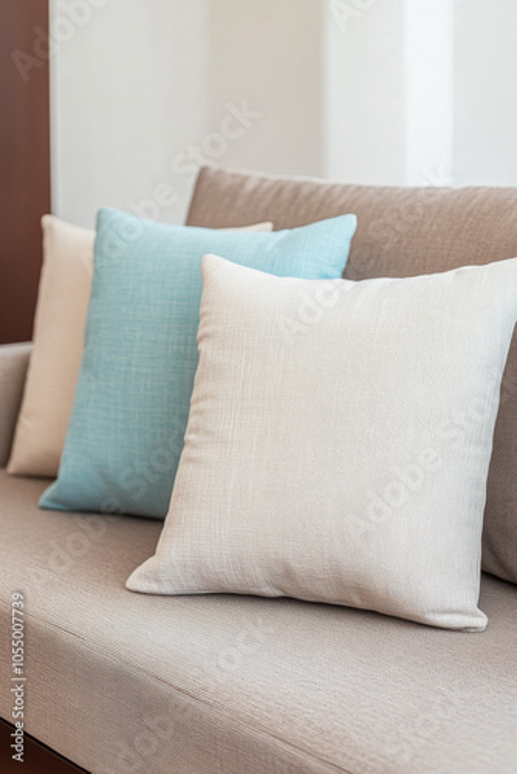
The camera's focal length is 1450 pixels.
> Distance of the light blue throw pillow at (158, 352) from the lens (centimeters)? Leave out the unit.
215.4
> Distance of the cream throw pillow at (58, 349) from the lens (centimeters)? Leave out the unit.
240.8
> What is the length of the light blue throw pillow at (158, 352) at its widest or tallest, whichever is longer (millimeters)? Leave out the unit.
484
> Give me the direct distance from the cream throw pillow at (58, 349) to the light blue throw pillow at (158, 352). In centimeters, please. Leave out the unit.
31.4
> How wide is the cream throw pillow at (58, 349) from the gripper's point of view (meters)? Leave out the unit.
0.437
